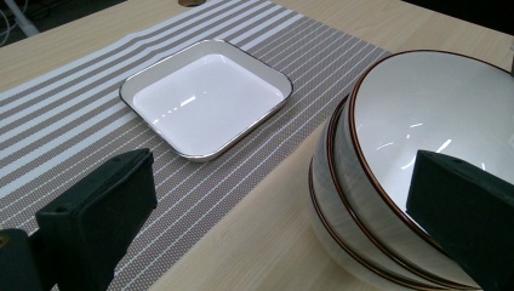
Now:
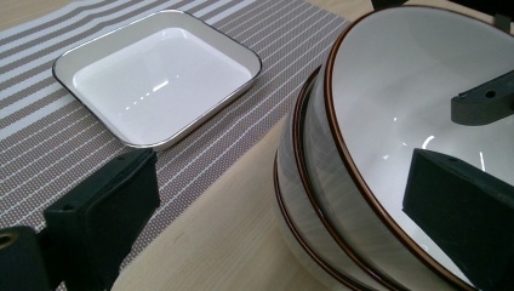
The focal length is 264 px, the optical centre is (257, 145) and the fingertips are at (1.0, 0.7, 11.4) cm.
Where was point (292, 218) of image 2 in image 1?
[325, 215]
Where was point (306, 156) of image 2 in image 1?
[336, 165]
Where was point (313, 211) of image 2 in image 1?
[343, 207]
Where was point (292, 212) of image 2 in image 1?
[325, 209]
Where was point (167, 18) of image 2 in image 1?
[208, 46]
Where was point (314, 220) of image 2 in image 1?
[343, 214]
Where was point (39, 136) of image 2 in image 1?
[109, 147]
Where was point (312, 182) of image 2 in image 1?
[341, 185]
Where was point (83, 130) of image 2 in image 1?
[143, 142]
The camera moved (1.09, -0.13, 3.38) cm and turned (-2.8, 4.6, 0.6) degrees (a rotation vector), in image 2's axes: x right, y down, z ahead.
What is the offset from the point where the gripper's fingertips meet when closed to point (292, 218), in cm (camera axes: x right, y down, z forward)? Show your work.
Match in image 1: (325, 215)
Lens distortion: small
Without the rotation = (325, 215) rotated by (2.8, -4.6, -0.6) degrees = (303, 200)
Shift in y = 200 − 218 = -18 px
Pixels from centre = 200 − 145 = 55 px
Depth = (focal length × move down − pixels from centre × move ahead) / shift = (264 × (-0.13) − 55 × 3.38) / (-18) = (-34.32 − 185.9) / (-18) = -220.22 / (-18) = 12.2 cm
Right of the camera = (x − centre x) × depth / focal length = (292 − 257) × 12.2 / 264 = 1.6 cm
Down from the camera = (y − centre y) × depth / focal length = (218 − 145) × 12.2 / 264 = 3.4 cm
Offset = (right, down, depth) − fingertips = (1.6, 3.4, 12.2) − (1.0, 0.7, 11.4) = (0.6, 2.7, 0.8) cm
Between the fingers? no
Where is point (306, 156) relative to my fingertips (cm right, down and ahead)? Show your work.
Match in image 1: (336, 165)
Lens distortion: small
Without the rotation = (336, 165) rotated by (2.8, -4.6, -0.6) degrees = (313, 151)
Shift in x = 313 − 306 = 7 px, too small to triangulate
Depth by eye ≈ 9.8 cm
Right of the camera = (x − centre x) × depth / focal length = (306 − 257) × 9.8 / 264 = 1.8 cm
Down from the camera = (y − centre y) × depth / focal length = (156 − 145) × 9.8 / 264 = 0.4 cm
Offset = (right, down, depth) − fingertips = (1.8, 0.4, 9.8) − (1.0, 0.7, 11.4) = (0.8, -0.3, -1.6) cm
Between the fingers? yes
